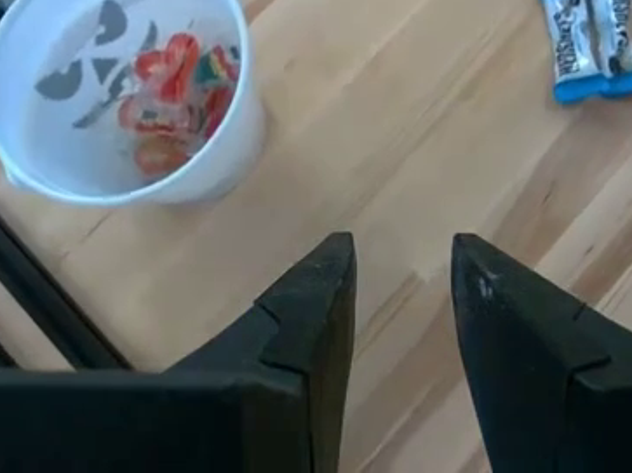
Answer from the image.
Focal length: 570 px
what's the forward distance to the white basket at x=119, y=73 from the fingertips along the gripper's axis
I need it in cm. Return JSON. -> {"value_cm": 29}
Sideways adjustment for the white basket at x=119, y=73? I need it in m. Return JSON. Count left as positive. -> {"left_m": 0.17}
